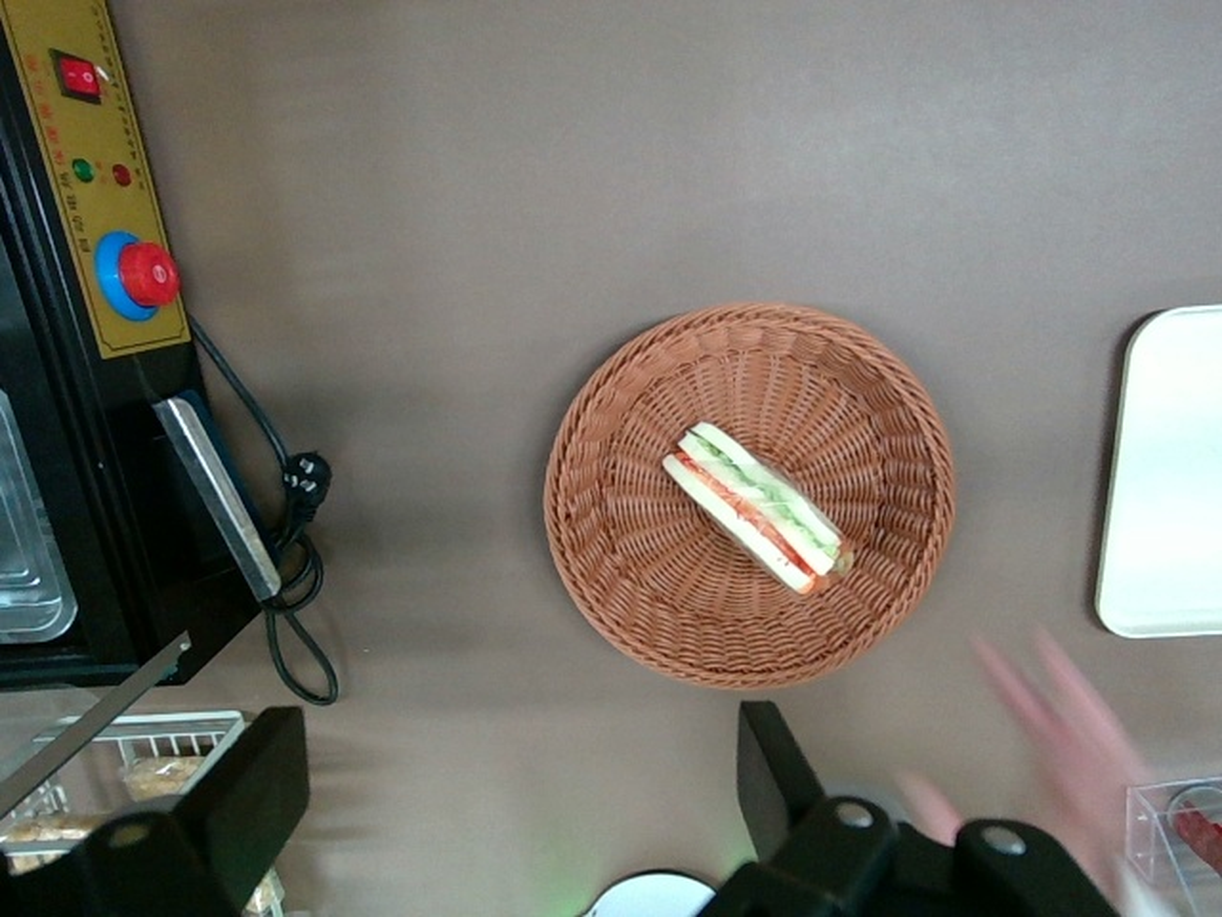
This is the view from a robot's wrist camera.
The distance between the lens and the sandwich is 0.491 m.
From the image, the width of the basket is estimated at 0.294 m.
In this image, the depth of the basket is roughly 0.593 m.
